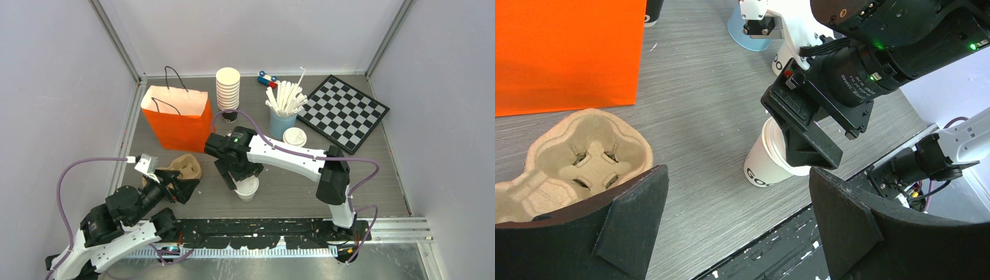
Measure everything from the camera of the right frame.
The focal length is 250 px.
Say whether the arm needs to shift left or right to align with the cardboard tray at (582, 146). Left.
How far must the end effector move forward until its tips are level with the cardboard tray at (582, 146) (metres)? Around 0.099m.
